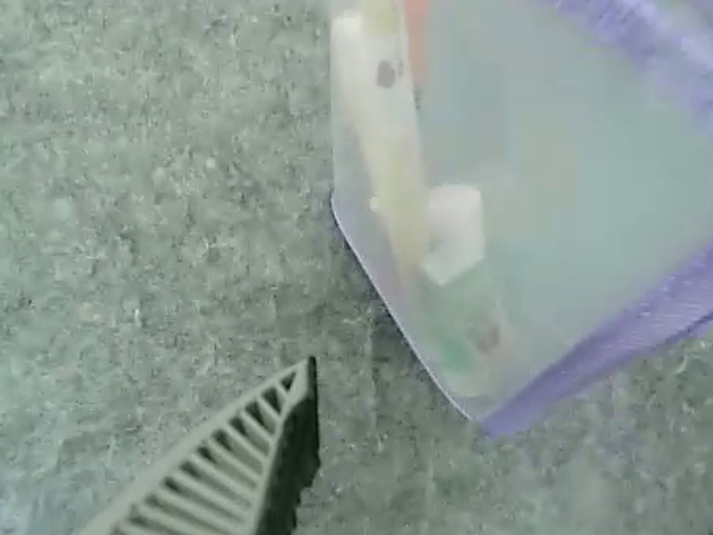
depth to the surface at (196, 112): 12 in
depth to the surface at (461, 444): 12 in
depth to the surface at (279, 172): 12 in
depth to the surface at (357, 417): 12 in
depth to the surface at (155, 253): 12 in
depth to the surface at (177, 185): 12 in
the surface at (218, 439) depth from viewpoint: 4 in
the surface at (218, 439) distance from the surface at (155, 253): 8 in
